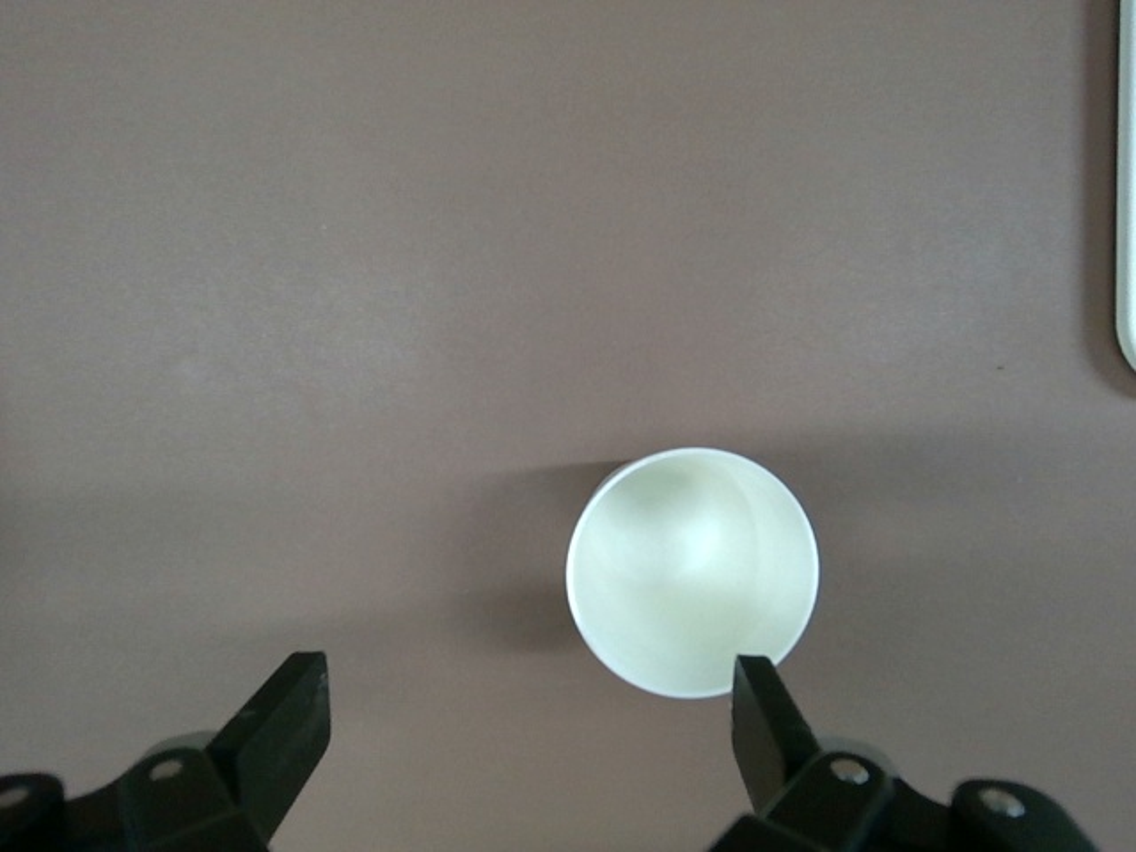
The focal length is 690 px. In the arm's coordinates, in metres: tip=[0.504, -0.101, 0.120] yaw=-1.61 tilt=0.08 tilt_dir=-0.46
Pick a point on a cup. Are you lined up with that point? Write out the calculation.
Cup: pixel (693, 551)
Where the gripper would land: (540, 576)
Error right in the image ≈ 0.064 m
Error up in the image ≈ 0.010 m
Image right, in the arm's axes = (cos(yaw), sin(yaw)) = (cos(-1.61), sin(-1.61)) = (-0.039, -0.999)
Image up, in the arm's axes = (-sin(yaw), cos(yaw)) = (0.999, -0.039)
Move = error right · image right + error up · image up = 0.064 · (-0.039, -0.999) + 0.010 · (0.999, -0.039) = (0.007, -0.064) m
Target = tip + move = (0.504, -0.101) + (0.007, -0.064) = (0.511, -0.165) m
Distance to move = √(0.007² + (-0.064)²) = 0.064 m
Lined up (within 0.02 m)? 0.064 ≥ 0.02, so no
